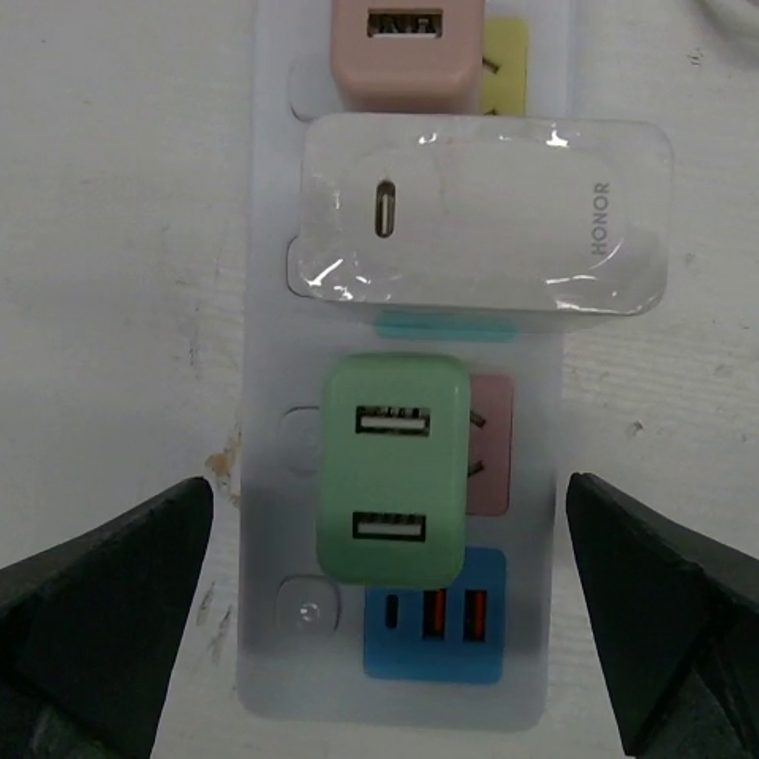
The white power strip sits 15 cm from the camera.
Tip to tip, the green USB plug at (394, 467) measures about 4 cm.
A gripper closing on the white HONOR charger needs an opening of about 3 cm.
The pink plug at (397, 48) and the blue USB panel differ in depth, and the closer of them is the pink plug.
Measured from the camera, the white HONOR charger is 10 cm away.
